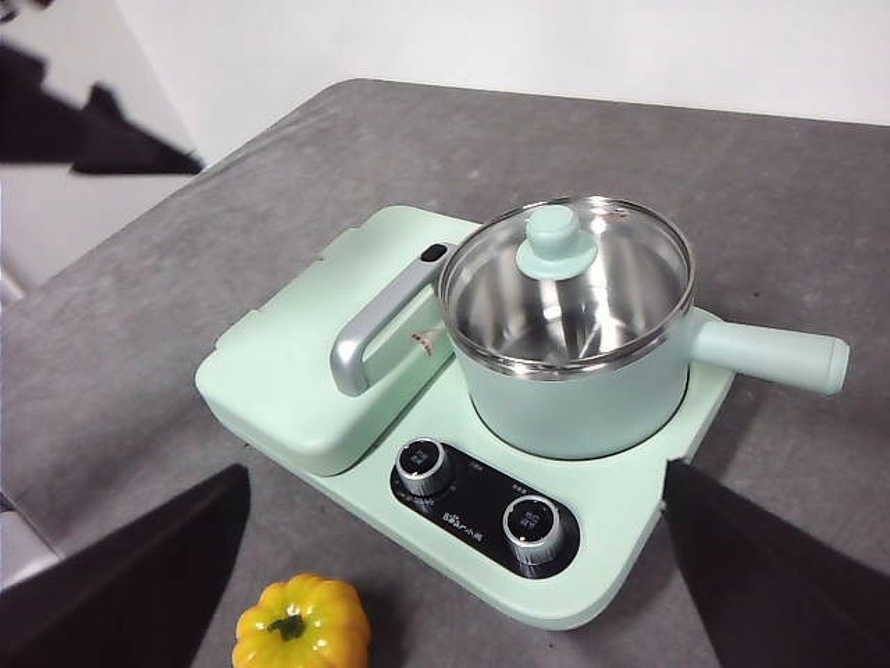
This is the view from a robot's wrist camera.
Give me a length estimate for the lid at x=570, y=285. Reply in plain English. 153 mm.
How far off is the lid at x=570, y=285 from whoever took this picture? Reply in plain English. Close to 398 mm.
